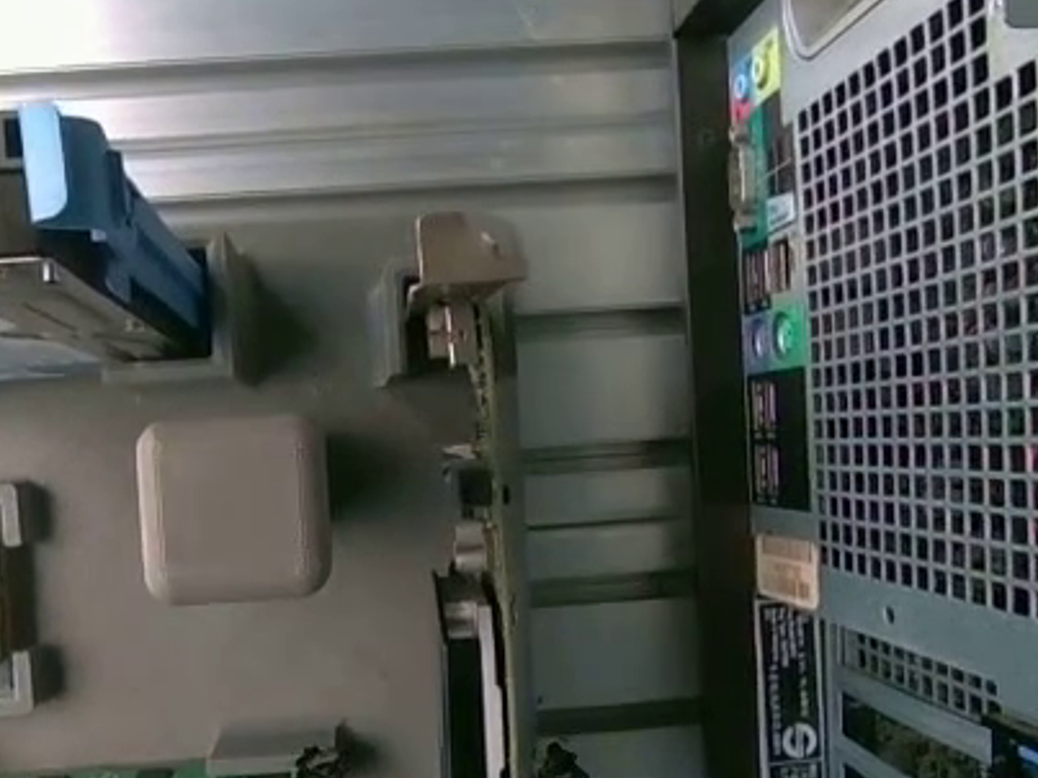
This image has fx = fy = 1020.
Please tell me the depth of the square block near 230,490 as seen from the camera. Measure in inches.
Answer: Roughly 6.2 in.
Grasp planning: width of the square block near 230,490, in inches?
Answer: Looks like 1.1 in.
